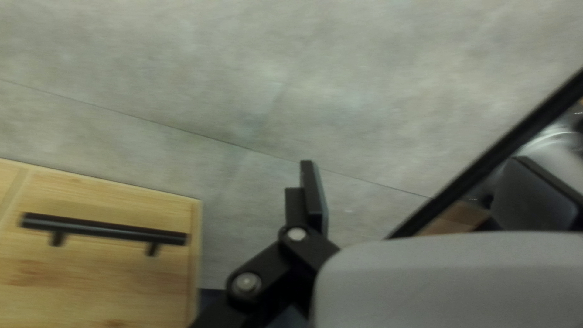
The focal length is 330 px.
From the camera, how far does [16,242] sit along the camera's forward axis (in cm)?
26.2

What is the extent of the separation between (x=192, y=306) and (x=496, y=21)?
1.239 ft

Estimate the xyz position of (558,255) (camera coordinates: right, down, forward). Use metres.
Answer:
(0.063, 0.021, 0.076)

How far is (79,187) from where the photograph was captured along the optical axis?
1.043 ft

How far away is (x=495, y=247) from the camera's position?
7.9cm

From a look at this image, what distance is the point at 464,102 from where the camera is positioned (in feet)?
1.19

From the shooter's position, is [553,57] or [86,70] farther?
[553,57]

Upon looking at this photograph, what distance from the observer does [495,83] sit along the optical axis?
351mm

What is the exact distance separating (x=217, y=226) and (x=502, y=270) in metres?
0.40

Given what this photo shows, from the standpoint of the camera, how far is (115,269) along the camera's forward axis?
28.6 cm

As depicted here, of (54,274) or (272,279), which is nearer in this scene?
(272,279)

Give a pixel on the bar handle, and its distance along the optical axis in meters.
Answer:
(103, 228), 0.268 meters

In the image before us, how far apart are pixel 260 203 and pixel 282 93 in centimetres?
16.3

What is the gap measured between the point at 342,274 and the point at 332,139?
301 millimetres

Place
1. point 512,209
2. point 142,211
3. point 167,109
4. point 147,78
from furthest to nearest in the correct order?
point 142,211 → point 167,109 → point 147,78 → point 512,209

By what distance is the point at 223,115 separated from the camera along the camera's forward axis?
0.32m

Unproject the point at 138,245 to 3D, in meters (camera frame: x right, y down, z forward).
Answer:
(-0.143, 0.075, 0.311)

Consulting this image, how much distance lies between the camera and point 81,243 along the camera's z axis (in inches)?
11.36
